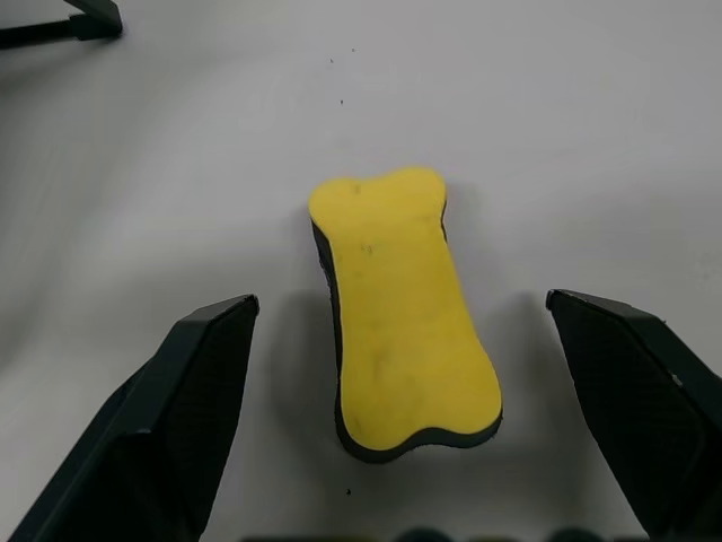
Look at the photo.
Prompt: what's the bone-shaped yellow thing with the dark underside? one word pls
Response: Eraser

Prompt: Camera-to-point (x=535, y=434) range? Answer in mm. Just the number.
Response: 95

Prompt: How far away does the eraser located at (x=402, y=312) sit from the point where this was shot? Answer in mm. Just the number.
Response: 97

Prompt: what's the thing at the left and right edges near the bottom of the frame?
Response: Those are the dark fingers of the gripper.

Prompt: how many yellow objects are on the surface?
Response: There is one yellow object.

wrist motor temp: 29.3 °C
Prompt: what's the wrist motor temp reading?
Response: 29.3 °C

